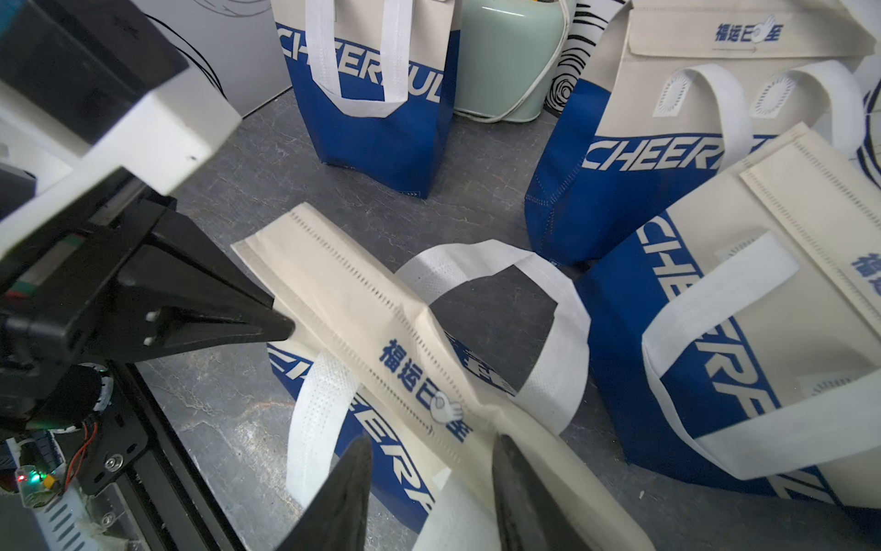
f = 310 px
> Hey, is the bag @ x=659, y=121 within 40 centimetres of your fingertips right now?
Yes.
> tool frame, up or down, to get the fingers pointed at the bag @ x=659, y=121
Up.
